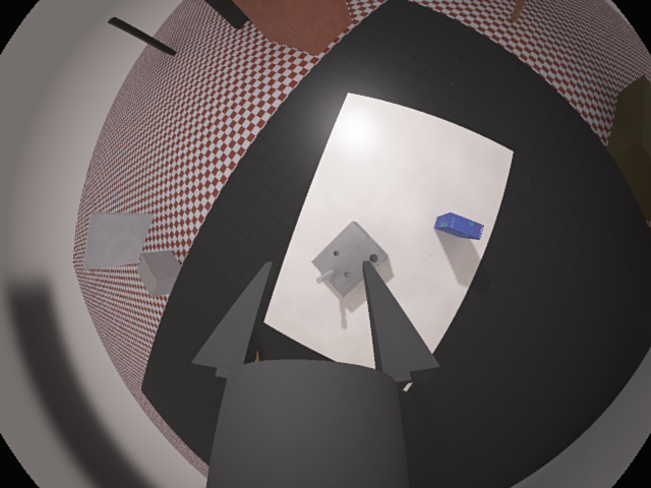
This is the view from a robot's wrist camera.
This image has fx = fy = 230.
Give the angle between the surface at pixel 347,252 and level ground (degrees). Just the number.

0

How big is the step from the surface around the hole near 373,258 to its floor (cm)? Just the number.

1.3

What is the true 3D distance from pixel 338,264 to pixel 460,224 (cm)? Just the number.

16.6

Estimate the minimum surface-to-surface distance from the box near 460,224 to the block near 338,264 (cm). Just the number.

7.7

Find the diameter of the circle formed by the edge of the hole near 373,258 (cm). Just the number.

1.1

